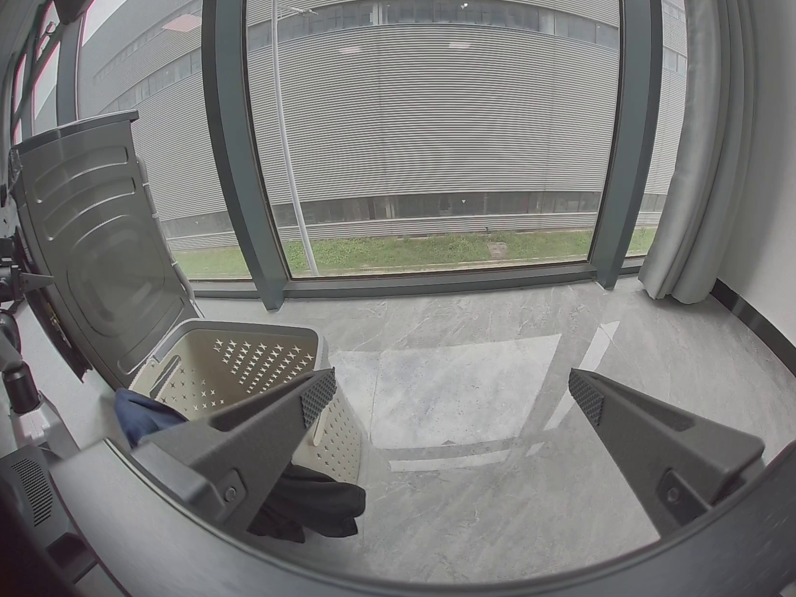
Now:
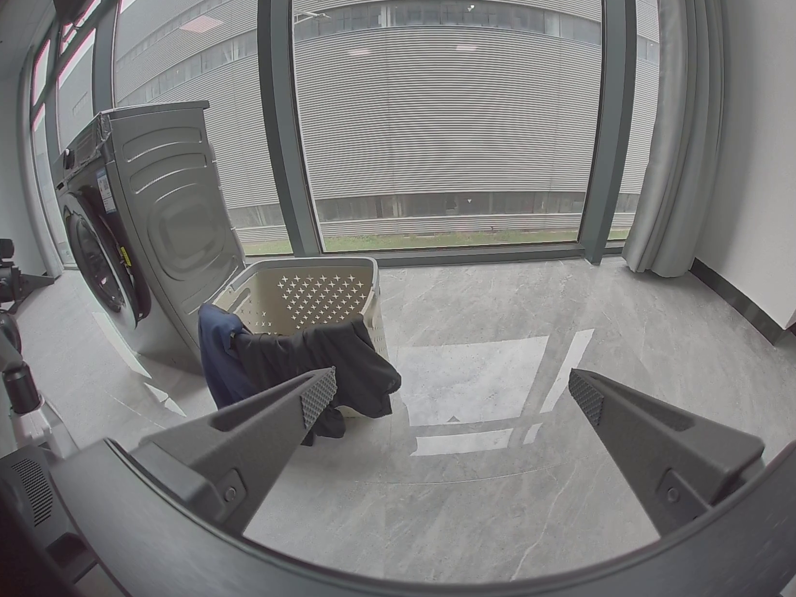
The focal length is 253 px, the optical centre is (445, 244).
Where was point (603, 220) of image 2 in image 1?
[620, 239]
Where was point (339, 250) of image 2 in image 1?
[310, 276]
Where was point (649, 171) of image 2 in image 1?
[675, 182]
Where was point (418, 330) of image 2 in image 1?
[397, 389]
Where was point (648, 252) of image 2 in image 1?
[670, 276]
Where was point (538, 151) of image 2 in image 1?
[546, 157]
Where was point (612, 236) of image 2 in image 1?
[627, 254]
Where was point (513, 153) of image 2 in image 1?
[515, 160]
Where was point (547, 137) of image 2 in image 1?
[557, 140]
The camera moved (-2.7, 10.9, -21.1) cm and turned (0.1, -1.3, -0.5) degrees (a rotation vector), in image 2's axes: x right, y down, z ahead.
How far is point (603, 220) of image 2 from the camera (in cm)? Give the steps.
In image 1: (620, 239)
Lens distortion: too large to triangulate
Depth ~ 112.3 cm
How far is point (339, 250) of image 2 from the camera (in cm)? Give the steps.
In image 1: (310, 276)
Lens distortion: too large to triangulate
Depth ~ 127.9 cm
